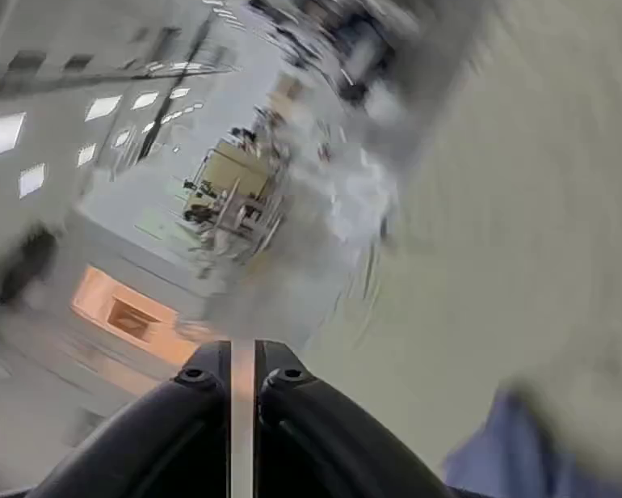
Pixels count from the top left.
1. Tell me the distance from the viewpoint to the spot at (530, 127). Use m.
0.646 m.
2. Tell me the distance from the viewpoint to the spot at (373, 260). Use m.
1.166 m.
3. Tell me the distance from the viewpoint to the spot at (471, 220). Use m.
0.755 m.
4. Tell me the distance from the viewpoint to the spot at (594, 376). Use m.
0.414 m.
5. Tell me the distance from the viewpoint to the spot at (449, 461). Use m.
0.600 m.
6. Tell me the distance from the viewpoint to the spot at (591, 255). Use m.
0.468 m.
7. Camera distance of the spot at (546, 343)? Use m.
0.503 m.
